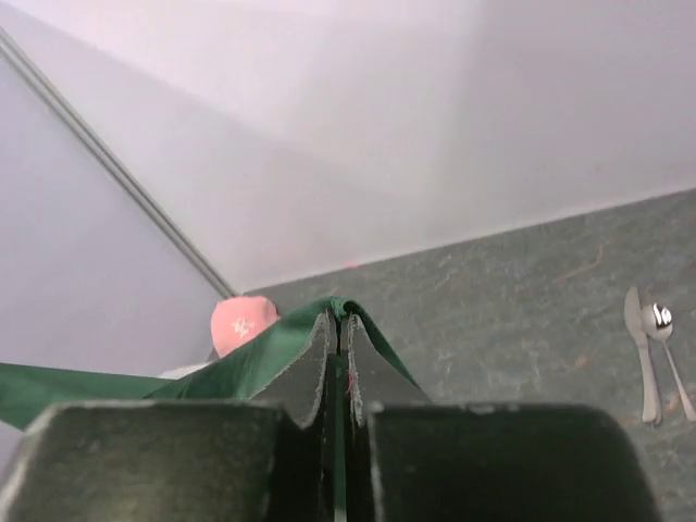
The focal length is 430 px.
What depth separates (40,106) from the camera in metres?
0.913

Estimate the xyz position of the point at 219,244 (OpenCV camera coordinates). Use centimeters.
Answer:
(-34.3, -4.9, 114.9)

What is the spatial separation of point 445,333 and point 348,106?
0.456 meters

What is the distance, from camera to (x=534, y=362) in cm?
63.2

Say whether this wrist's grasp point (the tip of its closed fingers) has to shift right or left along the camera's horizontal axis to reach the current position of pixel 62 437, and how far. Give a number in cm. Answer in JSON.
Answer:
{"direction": "left", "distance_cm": 2.0}

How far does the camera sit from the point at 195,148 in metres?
0.949

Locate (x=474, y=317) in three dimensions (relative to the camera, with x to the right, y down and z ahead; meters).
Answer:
(0.228, 0.097, 0.753)

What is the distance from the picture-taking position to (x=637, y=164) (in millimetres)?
738

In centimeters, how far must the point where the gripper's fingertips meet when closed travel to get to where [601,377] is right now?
56.1

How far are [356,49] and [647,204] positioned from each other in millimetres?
582

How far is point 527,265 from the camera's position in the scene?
0.779 meters

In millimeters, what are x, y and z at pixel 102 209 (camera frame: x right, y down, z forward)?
(-573, -124, 993)

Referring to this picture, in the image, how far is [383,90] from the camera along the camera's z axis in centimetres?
76.1

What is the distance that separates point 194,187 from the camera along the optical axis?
1031 millimetres

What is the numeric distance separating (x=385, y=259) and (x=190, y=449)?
0.990m

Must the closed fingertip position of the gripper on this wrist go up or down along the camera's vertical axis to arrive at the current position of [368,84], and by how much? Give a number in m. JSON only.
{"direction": "up", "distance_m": 0.340}

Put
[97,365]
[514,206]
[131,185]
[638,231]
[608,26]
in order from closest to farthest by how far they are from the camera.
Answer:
1. [608,26]
2. [638,231]
3. [514,206]
4. [97,365]
5. [131,185]

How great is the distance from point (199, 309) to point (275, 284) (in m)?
0.223

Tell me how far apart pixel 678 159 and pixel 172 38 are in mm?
924

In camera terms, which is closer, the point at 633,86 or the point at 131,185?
the point at 633,86

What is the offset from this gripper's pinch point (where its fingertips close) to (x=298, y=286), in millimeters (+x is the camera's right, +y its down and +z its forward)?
(-122, 43, 966)

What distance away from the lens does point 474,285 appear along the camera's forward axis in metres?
0.809

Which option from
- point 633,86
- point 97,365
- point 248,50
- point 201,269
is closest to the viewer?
point 633,86

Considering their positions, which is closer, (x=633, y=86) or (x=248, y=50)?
(x=633, y=86)

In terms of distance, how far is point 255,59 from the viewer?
77.8 centimetres

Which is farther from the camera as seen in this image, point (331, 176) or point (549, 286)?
point (331, 176)

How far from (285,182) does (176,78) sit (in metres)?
0.297
